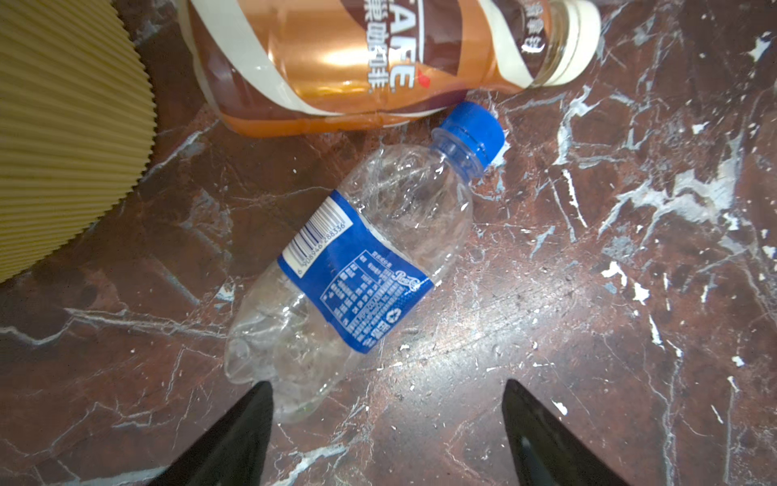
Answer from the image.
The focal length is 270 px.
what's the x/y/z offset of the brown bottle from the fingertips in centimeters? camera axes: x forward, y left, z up [-0.3, 2.7, 10.6]
